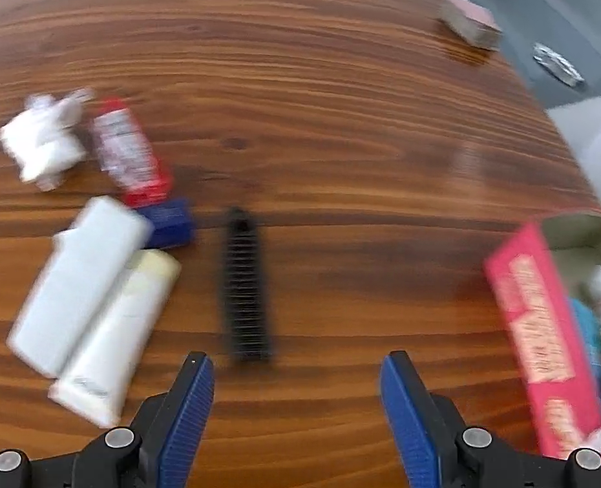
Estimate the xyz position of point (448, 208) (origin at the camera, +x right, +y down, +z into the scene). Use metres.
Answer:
(0.124, -0.030, 0.316)

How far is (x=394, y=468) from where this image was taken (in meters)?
0.197

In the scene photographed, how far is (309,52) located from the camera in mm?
405

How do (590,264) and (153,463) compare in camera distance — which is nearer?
(153,463)

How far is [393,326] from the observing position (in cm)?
24.7

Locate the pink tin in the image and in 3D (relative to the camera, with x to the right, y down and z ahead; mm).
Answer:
[539, 318], at (164, 49, 234)

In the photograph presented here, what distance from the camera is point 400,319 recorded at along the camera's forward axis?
0.821 ft

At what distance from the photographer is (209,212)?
26.5 centimetres

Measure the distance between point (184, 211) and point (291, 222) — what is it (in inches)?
2.95

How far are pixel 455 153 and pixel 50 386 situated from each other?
0.380 meters

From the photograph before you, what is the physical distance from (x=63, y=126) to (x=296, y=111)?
19.7 centimetres

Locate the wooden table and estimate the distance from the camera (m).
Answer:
(301, 52), 0.400 m

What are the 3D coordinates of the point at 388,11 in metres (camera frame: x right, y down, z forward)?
(0.137, -0.361, 0.530)

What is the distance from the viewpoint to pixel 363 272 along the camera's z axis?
0.867 ft

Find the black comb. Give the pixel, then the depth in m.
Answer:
[246, 286], 0.226 m

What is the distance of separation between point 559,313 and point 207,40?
1.357ft

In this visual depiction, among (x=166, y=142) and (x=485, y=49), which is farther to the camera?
(x=485, y=49)

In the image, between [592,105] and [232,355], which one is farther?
[592,105]

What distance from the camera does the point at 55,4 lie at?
15.92 inches

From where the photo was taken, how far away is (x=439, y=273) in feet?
0.909
